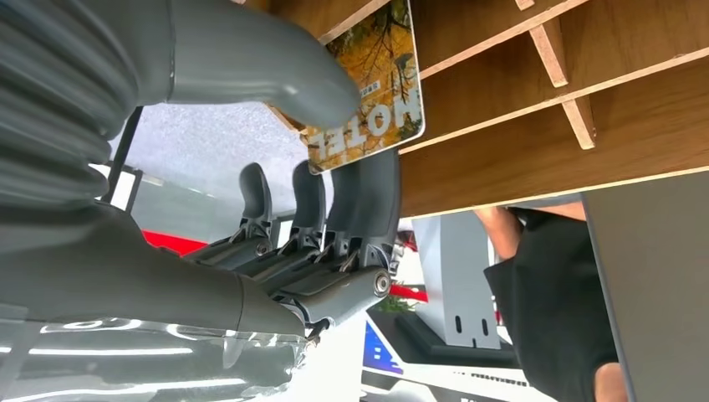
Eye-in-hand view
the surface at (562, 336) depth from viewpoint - 637 millimeters
